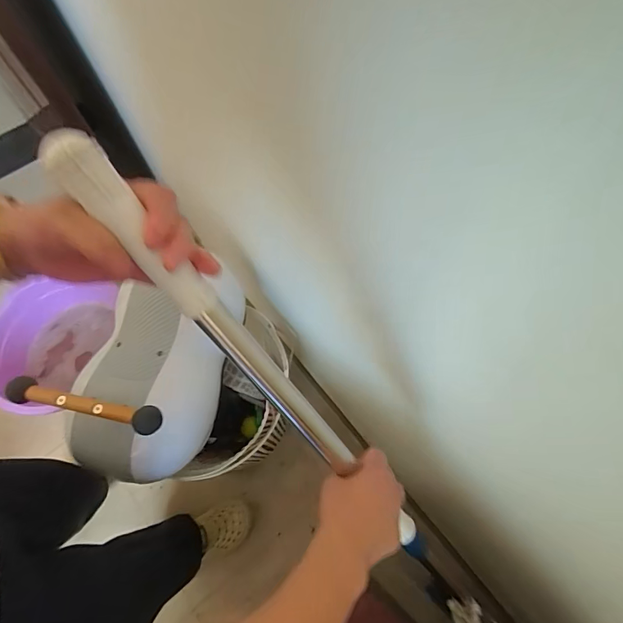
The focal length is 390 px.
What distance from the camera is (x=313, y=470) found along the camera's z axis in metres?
1.099

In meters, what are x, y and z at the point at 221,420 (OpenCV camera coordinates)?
(-0.222, 0.269, 0.960)

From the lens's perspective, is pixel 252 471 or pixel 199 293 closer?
pixel 199 293

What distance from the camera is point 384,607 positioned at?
55.6cm

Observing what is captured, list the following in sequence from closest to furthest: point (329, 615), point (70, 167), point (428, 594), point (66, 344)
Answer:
1. point (70, 167)
2. point (329, 615)
3. point (428, 594)
4. point (66, 344)

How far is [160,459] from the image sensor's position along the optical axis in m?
0.669

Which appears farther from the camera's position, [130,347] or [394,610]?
[130,347]

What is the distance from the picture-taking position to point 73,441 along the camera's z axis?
626mm

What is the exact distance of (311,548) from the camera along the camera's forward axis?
0.321 metres

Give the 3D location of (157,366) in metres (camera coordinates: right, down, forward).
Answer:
(-0.257, 0.091, 0.648)

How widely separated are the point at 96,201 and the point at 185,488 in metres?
1.073

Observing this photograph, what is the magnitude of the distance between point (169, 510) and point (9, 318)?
743mm

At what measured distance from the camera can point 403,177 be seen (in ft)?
1.835

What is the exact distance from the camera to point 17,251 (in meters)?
0.255

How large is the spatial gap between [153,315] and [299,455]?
0.640m

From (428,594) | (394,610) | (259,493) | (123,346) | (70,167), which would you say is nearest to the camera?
(70,167)

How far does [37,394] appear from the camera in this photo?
554mm

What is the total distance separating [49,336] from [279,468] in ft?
2.733

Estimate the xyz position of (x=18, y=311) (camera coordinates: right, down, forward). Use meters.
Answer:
(-0.886, 0.001, 1.174)

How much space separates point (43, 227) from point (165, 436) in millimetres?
529

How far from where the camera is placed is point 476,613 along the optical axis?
1.895 feet

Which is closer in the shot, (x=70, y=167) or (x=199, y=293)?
(x=70, y=167)

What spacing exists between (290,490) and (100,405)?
0.706m
